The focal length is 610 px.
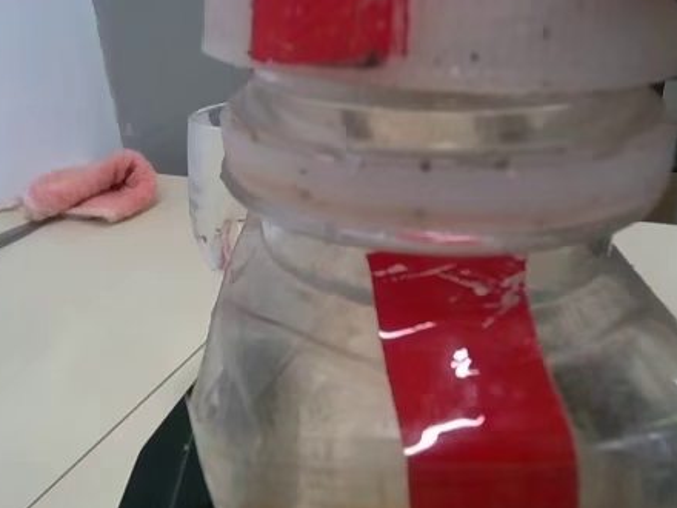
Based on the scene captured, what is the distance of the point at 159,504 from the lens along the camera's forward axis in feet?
0.20

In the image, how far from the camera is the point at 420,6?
64 mm

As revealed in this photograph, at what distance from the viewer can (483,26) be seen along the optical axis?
6.5 centimetres

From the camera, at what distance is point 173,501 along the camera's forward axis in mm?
61

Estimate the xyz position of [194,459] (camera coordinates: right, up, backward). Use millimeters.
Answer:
(-16, -22, -65)

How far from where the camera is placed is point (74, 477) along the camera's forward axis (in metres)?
0.30

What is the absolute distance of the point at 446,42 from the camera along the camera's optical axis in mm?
66

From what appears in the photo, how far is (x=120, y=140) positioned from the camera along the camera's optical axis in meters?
0.83

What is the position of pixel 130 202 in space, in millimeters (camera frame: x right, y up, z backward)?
(-215, 53, -629)

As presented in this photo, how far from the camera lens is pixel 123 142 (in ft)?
2.74

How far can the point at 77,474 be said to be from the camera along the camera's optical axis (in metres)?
0.30

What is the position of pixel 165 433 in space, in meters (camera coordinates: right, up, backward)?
(-0.020, -0.021, -0.069)
